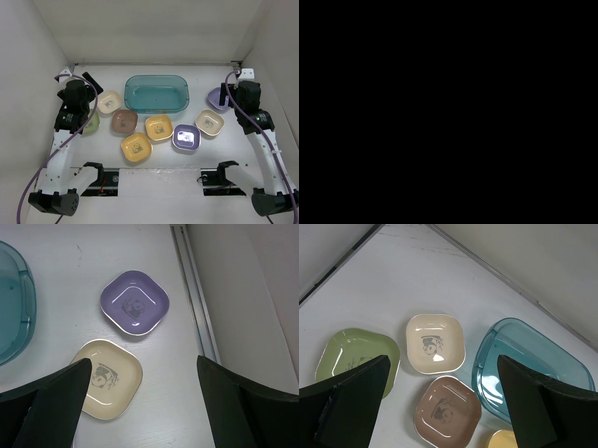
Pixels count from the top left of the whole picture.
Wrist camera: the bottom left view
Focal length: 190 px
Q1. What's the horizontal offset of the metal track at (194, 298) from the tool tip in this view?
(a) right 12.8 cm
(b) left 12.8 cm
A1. a

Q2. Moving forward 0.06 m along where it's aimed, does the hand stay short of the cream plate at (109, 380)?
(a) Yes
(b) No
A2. a

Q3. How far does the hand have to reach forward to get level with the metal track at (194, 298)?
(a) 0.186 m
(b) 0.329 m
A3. b

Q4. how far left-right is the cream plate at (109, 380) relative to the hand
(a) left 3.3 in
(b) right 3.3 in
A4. a

